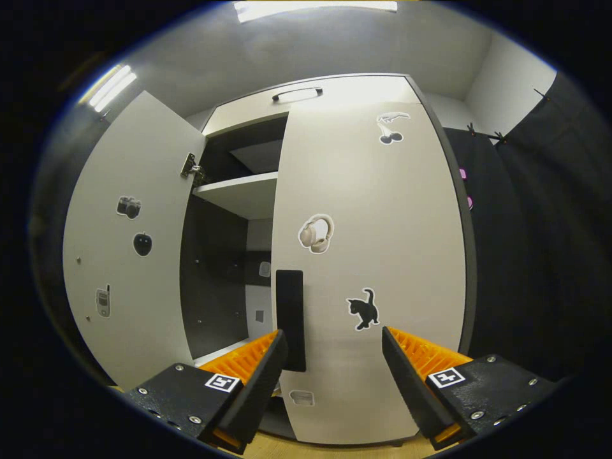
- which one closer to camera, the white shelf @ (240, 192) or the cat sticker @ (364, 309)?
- the cat sticker
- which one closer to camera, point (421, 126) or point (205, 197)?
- point (421, 126)
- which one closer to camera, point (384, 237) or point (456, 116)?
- point (384, 237)
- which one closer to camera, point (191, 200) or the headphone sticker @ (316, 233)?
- the headphone sticker @ (316, 233)
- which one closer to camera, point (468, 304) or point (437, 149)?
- point (468, 304)
